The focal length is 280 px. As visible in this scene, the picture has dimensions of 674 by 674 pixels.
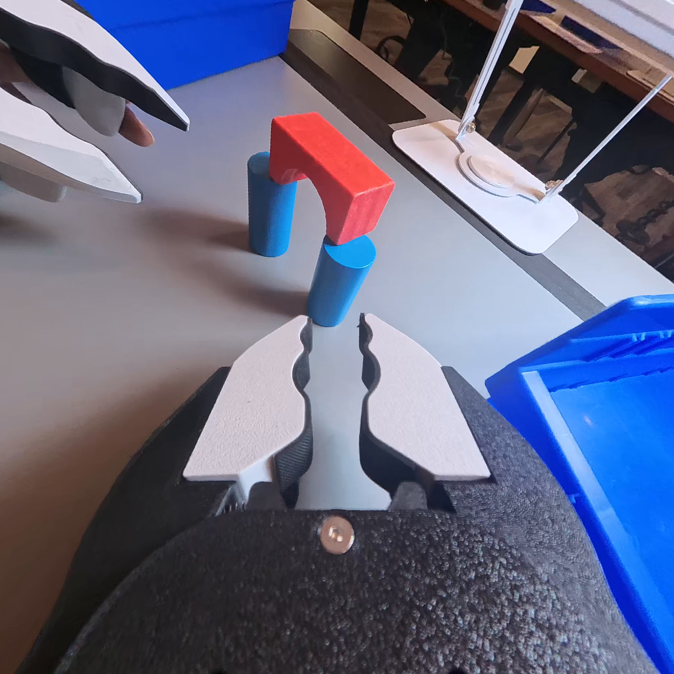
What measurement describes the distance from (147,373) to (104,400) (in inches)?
0.86

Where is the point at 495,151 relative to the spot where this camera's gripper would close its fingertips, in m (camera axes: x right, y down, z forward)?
(0.220, -0.249, 0.248)

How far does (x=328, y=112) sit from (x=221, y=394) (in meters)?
0.387

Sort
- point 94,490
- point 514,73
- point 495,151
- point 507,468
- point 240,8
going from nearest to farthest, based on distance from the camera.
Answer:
point 507,468 < point 94,490 < point 240,8 < point 495,151 < point 514,73

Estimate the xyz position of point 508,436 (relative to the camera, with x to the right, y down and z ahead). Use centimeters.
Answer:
(4.3, 2.5, 7.1)

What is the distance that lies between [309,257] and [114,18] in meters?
0.229

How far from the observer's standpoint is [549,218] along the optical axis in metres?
0.340

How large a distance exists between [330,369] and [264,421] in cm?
10.6

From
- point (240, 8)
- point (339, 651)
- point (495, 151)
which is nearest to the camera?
point (339, 651)

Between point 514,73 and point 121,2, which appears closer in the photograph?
point 121,2

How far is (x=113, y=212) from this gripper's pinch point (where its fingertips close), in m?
0.183

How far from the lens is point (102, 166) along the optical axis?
13.4 centimetres

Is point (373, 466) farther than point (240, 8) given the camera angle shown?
No

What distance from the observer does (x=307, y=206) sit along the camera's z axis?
25.1 cm

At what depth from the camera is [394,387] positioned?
0.284 ft

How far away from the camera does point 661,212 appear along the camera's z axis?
6.353ft

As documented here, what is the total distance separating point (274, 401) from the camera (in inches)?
3.21

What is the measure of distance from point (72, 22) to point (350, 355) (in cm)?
22.6

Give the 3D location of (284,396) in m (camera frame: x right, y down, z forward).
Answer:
(-0.015, 0.017, 0.083)

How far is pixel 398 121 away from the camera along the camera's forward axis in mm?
374

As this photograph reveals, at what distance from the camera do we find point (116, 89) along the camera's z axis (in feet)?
0.511

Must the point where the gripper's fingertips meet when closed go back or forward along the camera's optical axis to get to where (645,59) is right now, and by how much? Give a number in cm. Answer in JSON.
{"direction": "forward", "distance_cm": 6.5}

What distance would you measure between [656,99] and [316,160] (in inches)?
58.88

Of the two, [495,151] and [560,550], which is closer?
[560,550]

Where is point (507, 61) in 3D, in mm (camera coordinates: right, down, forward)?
(855, -1384, 1421)

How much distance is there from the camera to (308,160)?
132mm

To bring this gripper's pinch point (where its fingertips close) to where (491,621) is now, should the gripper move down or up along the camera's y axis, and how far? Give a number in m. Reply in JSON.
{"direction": "down", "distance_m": 0.049}
